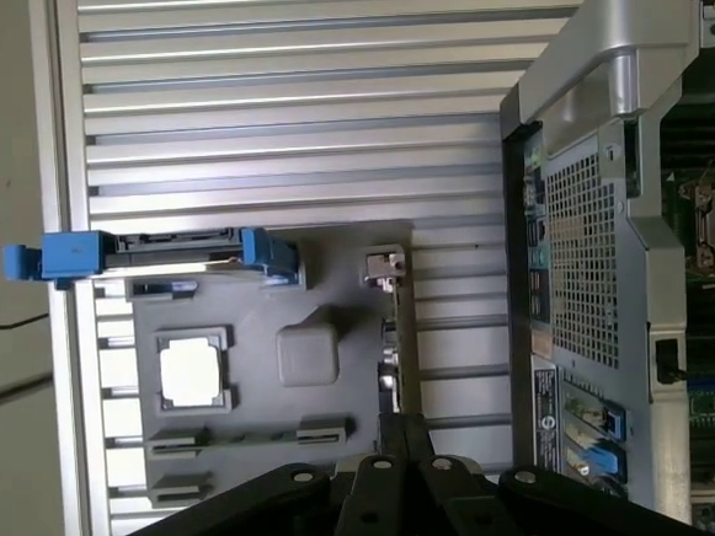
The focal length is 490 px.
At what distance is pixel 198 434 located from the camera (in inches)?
14.18

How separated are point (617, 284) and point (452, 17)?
255mm

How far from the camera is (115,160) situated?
0.384 m

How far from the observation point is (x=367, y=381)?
372 millimetres

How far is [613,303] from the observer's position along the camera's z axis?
237mm

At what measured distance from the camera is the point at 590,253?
26.0cm

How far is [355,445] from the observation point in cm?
37.1

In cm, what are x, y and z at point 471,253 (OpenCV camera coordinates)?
(8.9, -1.1, 37.8)

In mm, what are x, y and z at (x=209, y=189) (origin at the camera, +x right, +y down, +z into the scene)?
(-115, -61, 382)

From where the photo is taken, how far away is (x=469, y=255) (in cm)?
37.8

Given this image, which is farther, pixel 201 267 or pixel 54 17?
pixel 54 17

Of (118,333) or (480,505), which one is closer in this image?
(480,505)

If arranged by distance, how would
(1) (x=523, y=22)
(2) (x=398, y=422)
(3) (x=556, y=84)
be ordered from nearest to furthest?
(2) (x=398, y=422) → (3) (x=556, y=84) → (1) (x=523, y=22)

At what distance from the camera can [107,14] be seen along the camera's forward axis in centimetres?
38.4

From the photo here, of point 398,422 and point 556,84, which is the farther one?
point 556,84

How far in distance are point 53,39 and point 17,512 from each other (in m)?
1.350

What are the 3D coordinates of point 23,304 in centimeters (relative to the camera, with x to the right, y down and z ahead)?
(-86.9, 9.5, 127.2)

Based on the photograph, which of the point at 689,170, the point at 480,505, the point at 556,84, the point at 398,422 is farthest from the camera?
the point at 689,170

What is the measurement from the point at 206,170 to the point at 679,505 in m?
0.362

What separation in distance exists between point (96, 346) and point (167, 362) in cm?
6.9

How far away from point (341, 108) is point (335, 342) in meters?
0.215

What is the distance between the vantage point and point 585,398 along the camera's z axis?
275 mm
